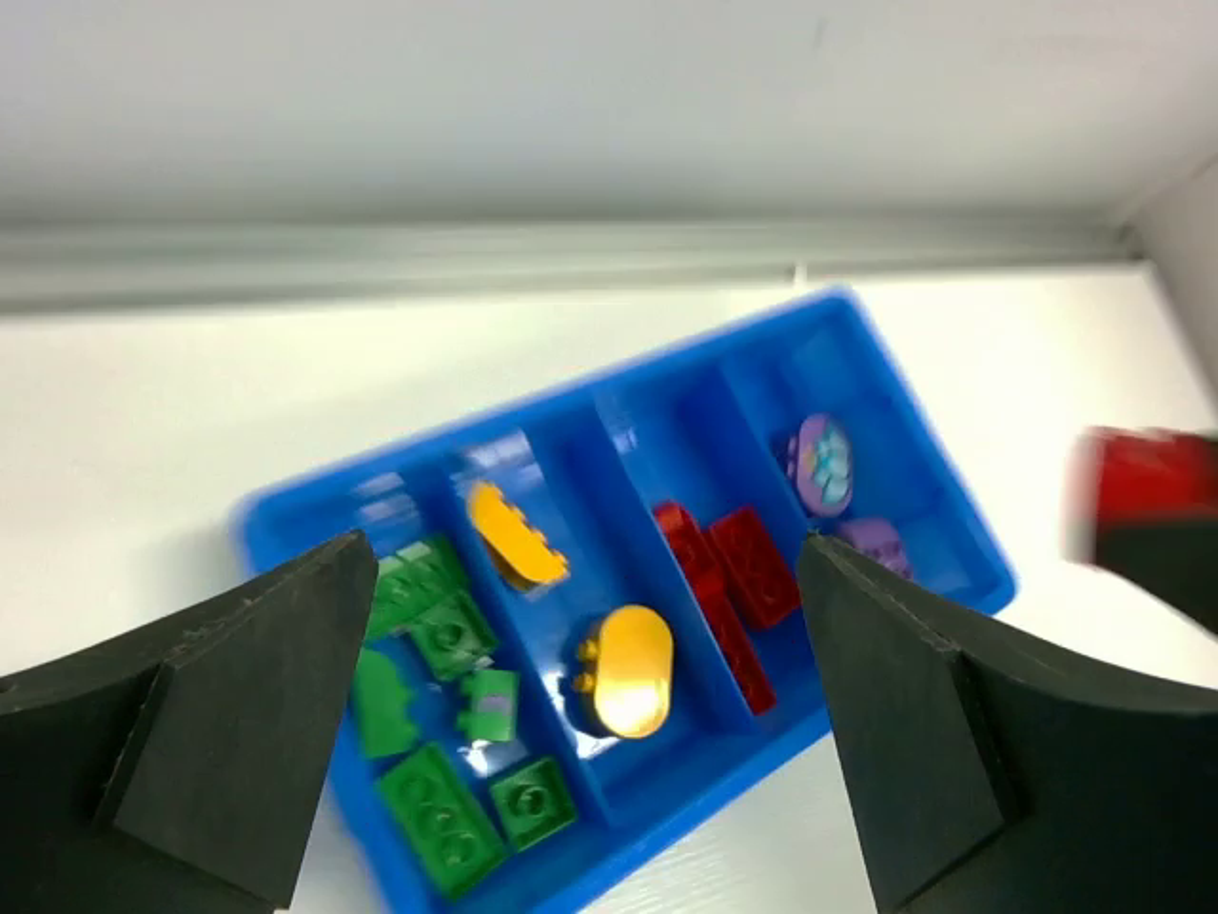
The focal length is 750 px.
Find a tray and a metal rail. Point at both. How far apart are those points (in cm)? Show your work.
Tray: at (895, 391), depth ≈ 42.6 cm
Metal rail: at (573, 258), depth ≈ 49.9 cm
Offset across the image ≈ 21.1 cm
Depth offset = 49.9 - 42.6 = 7.3 cm
Straight-line distance = √(offset across the image² + depth offset²) = √(21.1² + 7.3²) = 22.3 cm
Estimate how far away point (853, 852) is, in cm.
41.4
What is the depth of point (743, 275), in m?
0.542
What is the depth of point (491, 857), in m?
0.342
